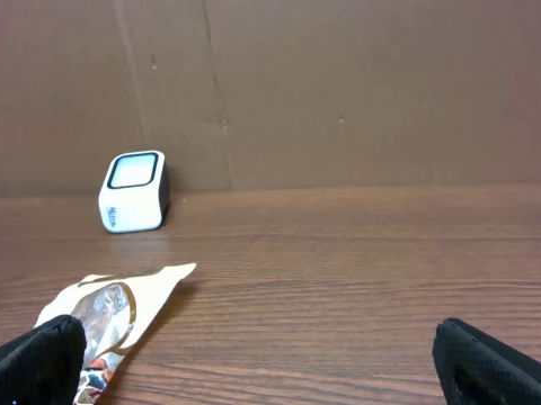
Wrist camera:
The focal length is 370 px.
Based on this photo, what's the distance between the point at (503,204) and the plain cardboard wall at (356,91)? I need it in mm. 260 mm
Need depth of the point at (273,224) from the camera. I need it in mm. 526 mm
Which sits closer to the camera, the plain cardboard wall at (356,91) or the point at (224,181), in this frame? the plain cardboard wall at (356,91)
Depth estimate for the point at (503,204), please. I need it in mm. 514 mm
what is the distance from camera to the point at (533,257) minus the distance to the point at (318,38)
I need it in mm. -120 mm
